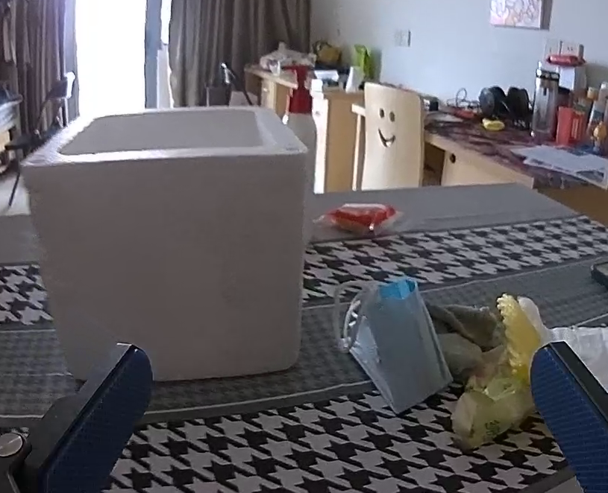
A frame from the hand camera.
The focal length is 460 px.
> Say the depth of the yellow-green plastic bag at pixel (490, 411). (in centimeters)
24.4 cm.
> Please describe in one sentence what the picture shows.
The picture shows a white foam box, a blue face mask and crumpled wrappers on a table with a houndstooth cloth, with a chair and cluttered desks in the background.
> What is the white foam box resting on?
The white foam box is resting on a table covered with a patterned cloth.
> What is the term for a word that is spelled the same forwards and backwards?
A palindrome
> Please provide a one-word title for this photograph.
Tabletop
